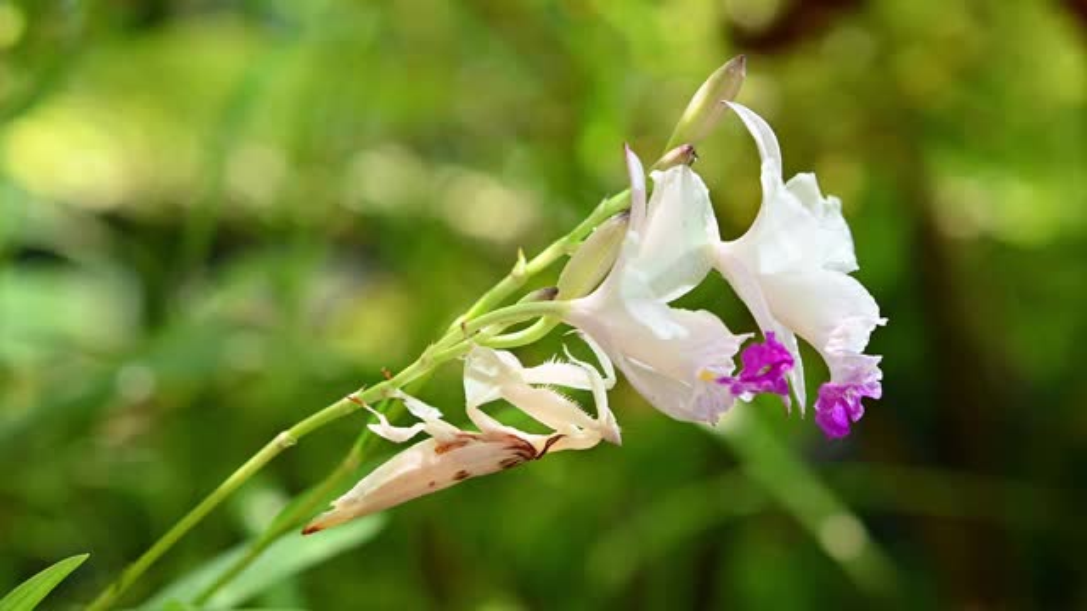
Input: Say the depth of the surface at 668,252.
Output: 0.401 m.
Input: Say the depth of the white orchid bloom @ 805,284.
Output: 0.408 m.
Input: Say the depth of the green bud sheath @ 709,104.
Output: 0.422 m.
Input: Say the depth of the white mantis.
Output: 0.418 m.
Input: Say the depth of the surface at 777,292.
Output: 0.409 m.
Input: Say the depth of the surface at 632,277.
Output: 0.397 m.
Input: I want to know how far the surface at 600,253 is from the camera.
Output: 0.402 m.
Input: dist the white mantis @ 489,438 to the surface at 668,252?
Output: 0.048 m.
